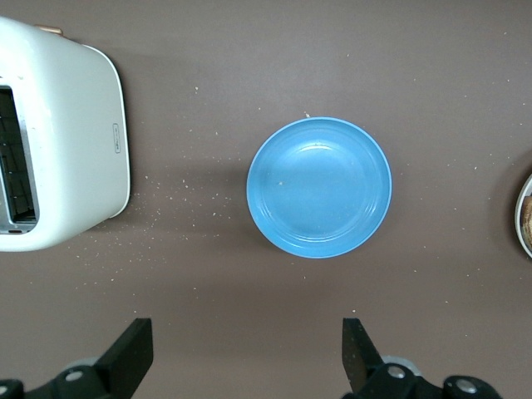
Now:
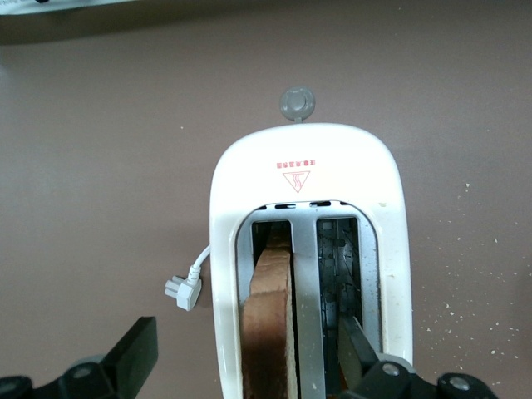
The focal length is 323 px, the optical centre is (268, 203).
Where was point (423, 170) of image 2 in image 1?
[164, 74]
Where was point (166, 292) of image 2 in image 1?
out of view
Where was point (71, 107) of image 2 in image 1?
out of view
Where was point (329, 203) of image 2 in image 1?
out of view
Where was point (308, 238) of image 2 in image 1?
out of view
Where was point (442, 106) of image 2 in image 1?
[177, 20]
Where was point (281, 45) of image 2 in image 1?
out of view
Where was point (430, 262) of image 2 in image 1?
[171, 147]
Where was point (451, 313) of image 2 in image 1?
[187, 186]
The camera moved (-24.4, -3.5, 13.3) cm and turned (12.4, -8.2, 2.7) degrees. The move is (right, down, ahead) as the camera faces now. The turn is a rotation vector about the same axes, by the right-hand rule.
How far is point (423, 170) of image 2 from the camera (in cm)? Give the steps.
Match in image 1: (164, 74)
Lens distortion: small
With the camera's turn undone = (164, 74) rotated by (-12.4, 8.2, -2.7) degrees = (214, 156)
Parallax in x = 214 - 423 = -209 px
Pixels from centre = 214 - 268 = -54 px
Depth = (focal length · move right - pixels from centre · move ahead) / parallax = (323 · (-24.4) - (-54) · 13.3) / (-209) = (-7881.2 - (-718.2)) / (-209) = -7163 / (-209) = 34.3 cm
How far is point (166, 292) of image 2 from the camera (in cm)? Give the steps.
Match in image 1: out of view, so can't triangulate
Depth by eye ≈ 37.2 cm
